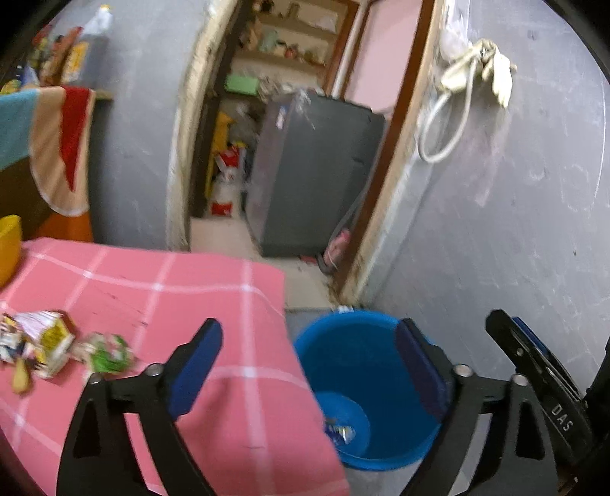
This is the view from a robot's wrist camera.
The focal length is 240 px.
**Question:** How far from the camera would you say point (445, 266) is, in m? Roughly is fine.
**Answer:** around 0.69 m

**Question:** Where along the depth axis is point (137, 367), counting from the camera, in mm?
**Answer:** around 140 mm

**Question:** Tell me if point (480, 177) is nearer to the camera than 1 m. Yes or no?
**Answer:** yes

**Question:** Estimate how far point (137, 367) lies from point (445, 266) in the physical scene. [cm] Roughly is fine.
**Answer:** around 82 cm

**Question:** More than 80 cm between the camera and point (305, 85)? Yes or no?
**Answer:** yes

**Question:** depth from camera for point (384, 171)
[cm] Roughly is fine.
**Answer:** around 79 cm

